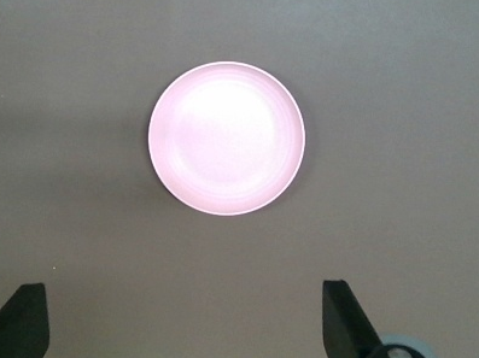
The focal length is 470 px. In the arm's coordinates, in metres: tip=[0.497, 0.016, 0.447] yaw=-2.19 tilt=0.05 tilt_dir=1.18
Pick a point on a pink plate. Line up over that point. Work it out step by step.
Pink plate: pixel (226, 138)
Where the gripper would land: (222, 123)
Offset right in the picture ≈ 0.004 m
Offset up in the picture ≈ -0.019 m
Picture right, in the arm's axes = (cos(yaw), sin(yaw)) = (cos(-2.19), sin(-2.19)) = (-0.580, -0.814)
Picture up, in the arm's axes = (-sin(yaw), cos(yaw)) = (0.814, -0.580)
Move = offset right · picture right + offset up · picture up = 0.004 · (-0.580, -0.814) + (-0.019) · (0.814, -0.580) = (-0.018, 0.008) m
Goal = tip + move = (0.497, 0.016) + (-0.018, 0.008) = (0.479, 0.024) m
Distance to move = √((-0.018)² + 0.008²) = 0.01970 m
Lined up to begin with (within 0.02 m)? 0.01970 < 0.02, so yes
